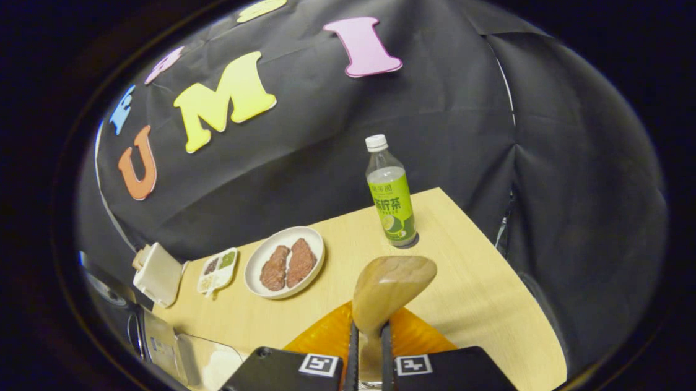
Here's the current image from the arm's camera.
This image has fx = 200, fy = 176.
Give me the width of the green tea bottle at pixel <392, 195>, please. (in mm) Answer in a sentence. The span of the green tea bottle at pixel <392, 195> from edge to edge is 58 mm.
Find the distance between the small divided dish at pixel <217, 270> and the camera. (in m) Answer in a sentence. Measured from the camera, the small divided dish at pixel <217, 270> is 0.422 m away.
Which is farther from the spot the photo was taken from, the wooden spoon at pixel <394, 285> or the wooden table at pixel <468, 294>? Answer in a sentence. Of the two, the wooden spoon at pixel <394, 285> and the wooden table at pixel <468, 294>, the farther is the wooden table.
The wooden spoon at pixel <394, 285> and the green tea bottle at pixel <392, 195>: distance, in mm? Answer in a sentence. The wooden spoon at pixel <394, 285> and the green tea bottle at pixel <392, 195> are 227 mm apart.
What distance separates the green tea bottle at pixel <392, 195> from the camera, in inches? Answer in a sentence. Along the camera's viewing axis, the green tea bottle at pixel <392, 195> is 11.4 in out.
